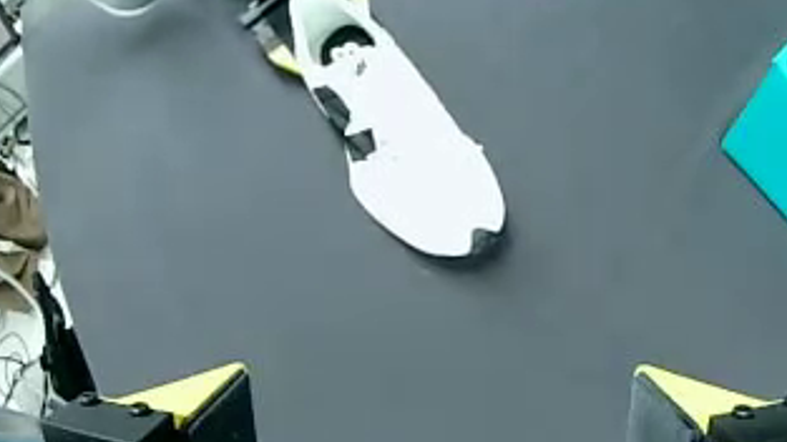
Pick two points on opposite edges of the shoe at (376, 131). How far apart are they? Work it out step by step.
True size ≈ 9.6 cm
Edges: (347, 155), (431, 88)
Size in pixels = √((431 − 347)² + (155 − 88)²) = 107 px
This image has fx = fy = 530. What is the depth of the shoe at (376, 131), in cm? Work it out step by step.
Distance from the camera = focal length × true size / size in pixels = 530 × 9.6 / 107 = 47.6 cm
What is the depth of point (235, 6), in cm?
63.1
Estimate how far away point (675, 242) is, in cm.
43.7
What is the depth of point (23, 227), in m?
1.237
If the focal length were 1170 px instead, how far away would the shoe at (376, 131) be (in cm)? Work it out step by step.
Distance from the camera = focal length × true size / size in pixels = 1170 × 9.6 / 107 = 105.0 cm
